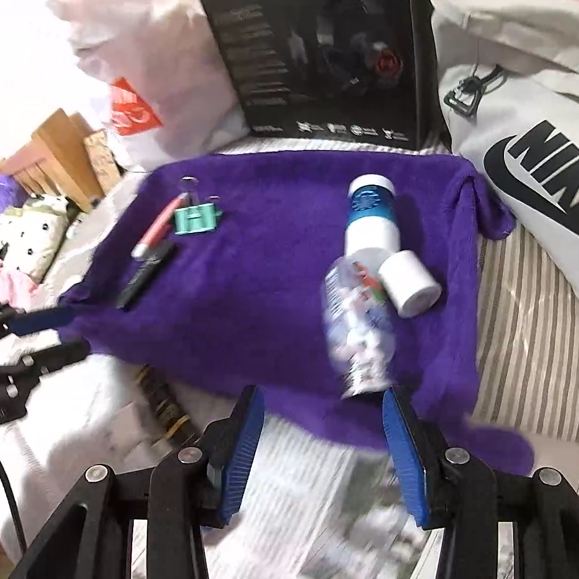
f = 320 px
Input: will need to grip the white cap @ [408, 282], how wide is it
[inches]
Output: roughly 1.1 in
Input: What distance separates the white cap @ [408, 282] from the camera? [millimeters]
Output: I'd estimate 182 mm.
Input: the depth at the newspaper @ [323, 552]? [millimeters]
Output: The newspaper @ [323, 552] sits about 145 mm away.
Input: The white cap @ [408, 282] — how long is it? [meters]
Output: Around 0.040 m long.
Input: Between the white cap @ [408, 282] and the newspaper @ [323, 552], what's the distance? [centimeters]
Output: Somewhere around 16.3 cm.
